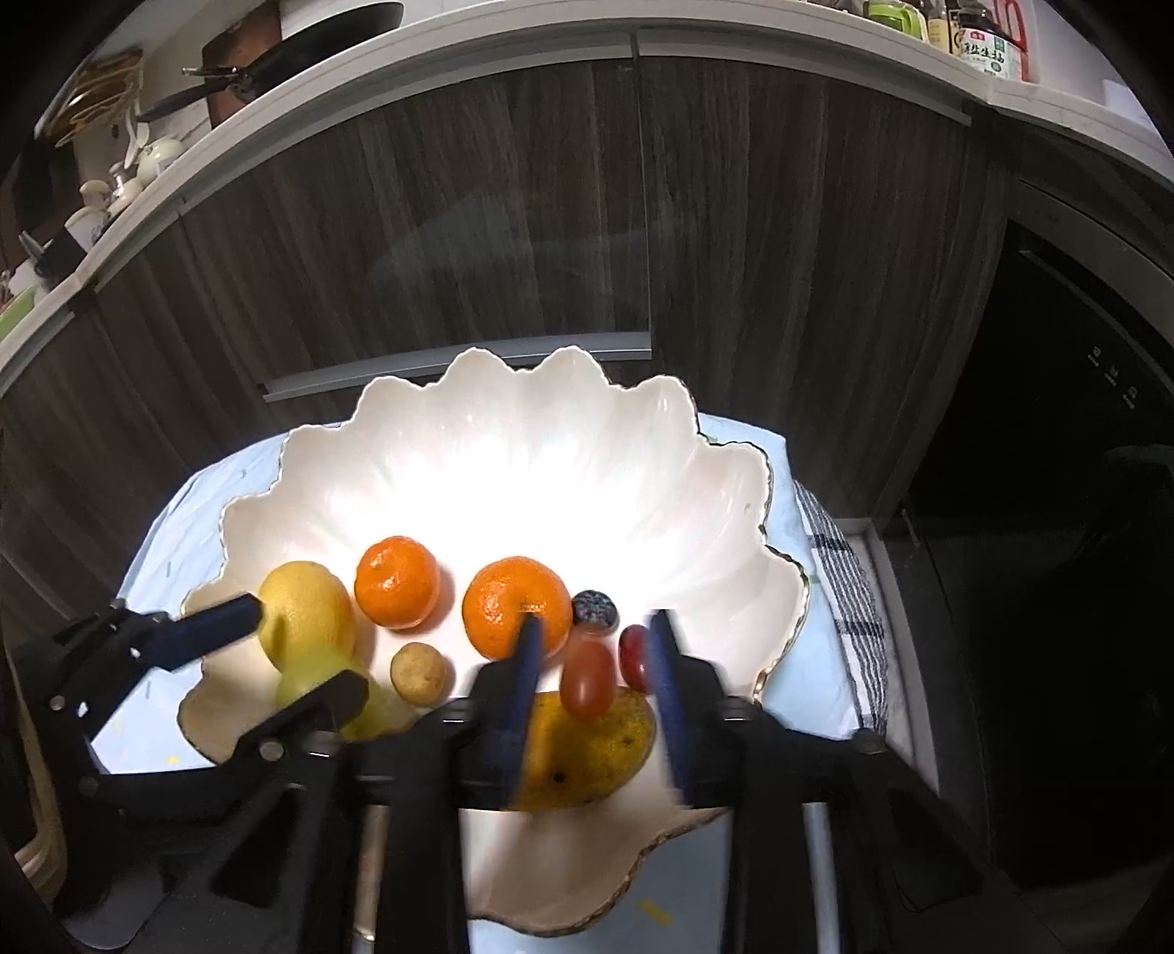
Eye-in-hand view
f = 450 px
What gripper opening do I need for the red tomato at 588,667 (cm)? Roughly is fine. Digits only.
Answer:
2
How much is the distance from the scalloped bowl at 585,475 to the red tomato at 588,667 (cm)? Roughly is fine. Digits only.
Answer:
12
Identify whichever of the scalloped bowl and the red tomato at 588,667 lies farther from the camera.
Answer:
scalloped bowl
